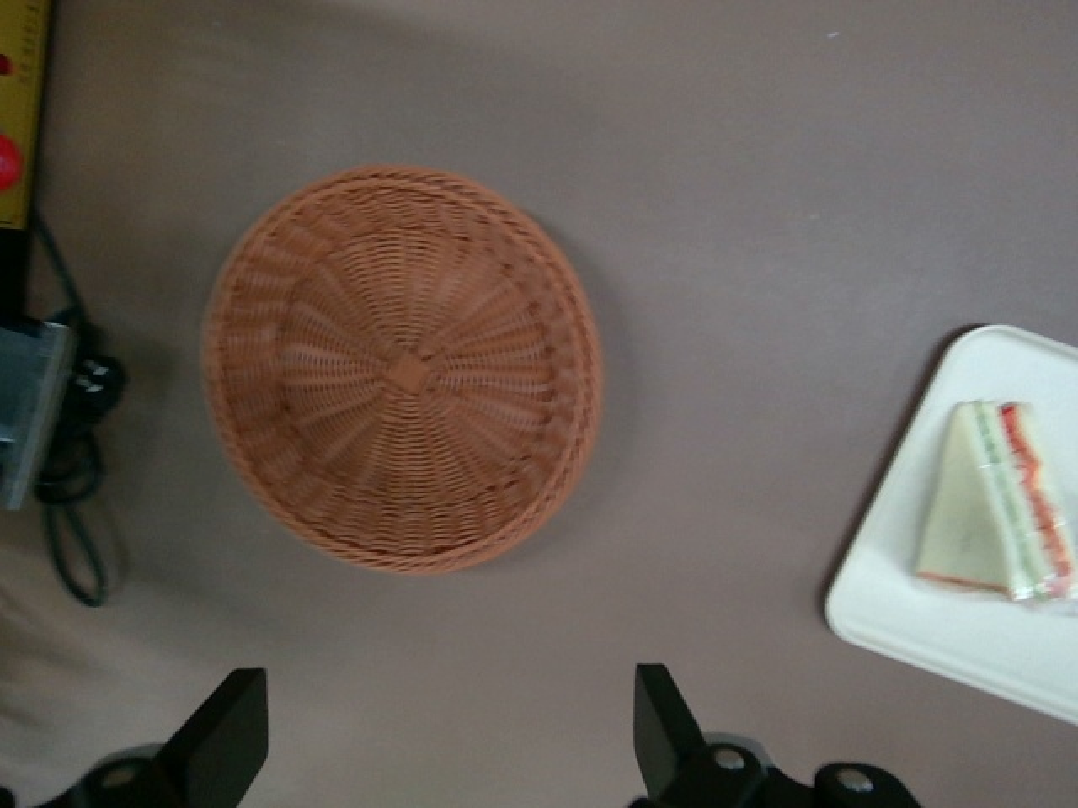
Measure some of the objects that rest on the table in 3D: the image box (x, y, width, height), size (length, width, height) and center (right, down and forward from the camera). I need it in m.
1. brown wicker basket: [204, 167, 397, 407]; [0.283, 0.280, 0.058]; [-0.098, -0.021, 0.493] m

